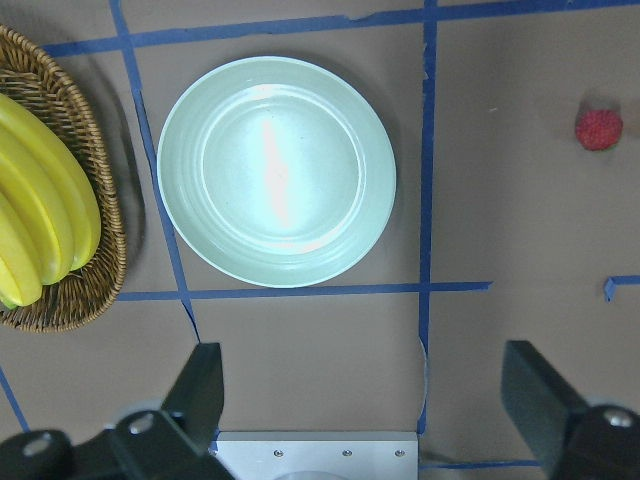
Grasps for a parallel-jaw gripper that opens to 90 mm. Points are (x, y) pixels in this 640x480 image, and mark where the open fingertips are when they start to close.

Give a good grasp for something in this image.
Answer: [[573, 157], [615, 96]]

